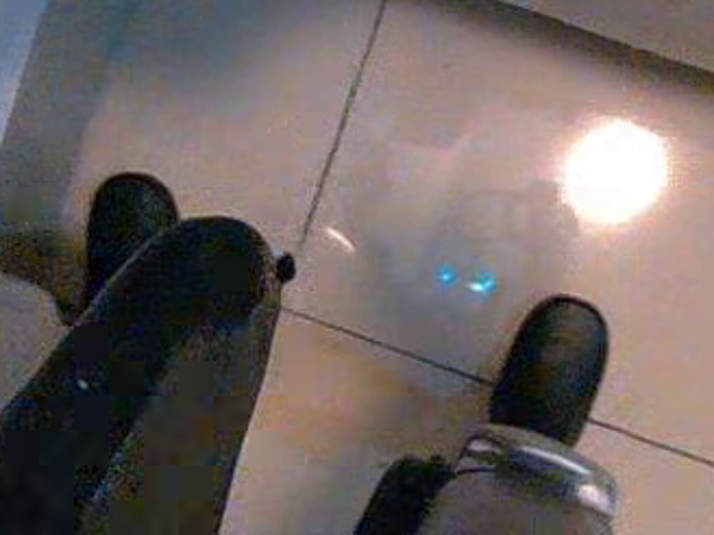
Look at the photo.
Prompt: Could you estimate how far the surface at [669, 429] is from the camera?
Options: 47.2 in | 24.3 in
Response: 24.3 in

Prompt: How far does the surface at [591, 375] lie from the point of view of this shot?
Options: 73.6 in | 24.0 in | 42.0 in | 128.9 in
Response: 24.0 in

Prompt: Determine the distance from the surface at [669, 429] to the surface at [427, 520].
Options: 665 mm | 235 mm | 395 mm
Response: 395 mm

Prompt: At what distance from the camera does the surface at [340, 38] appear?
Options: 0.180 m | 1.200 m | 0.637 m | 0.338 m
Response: 0.637 m

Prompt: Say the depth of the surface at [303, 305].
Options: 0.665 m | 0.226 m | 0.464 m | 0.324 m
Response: 0.665 m

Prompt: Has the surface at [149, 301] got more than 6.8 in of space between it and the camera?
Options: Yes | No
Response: No

